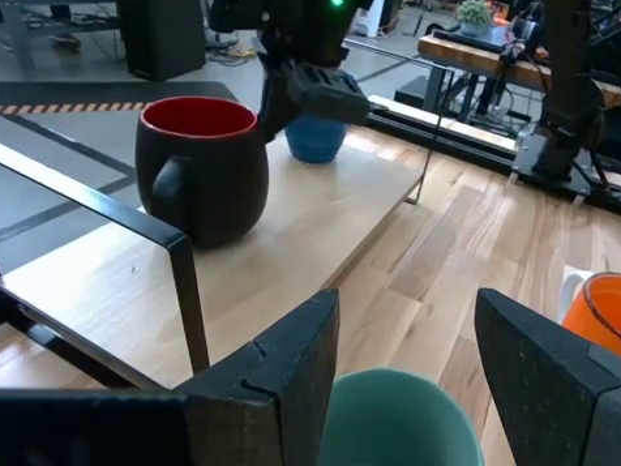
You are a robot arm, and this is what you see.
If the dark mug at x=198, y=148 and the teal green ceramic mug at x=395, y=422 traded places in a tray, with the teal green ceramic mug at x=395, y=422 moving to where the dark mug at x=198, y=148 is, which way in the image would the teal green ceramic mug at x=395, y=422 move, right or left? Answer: Left.
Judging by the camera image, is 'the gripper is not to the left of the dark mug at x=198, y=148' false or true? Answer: True.
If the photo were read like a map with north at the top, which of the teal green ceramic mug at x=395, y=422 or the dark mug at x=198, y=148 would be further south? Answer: The teal green ceramic mug.
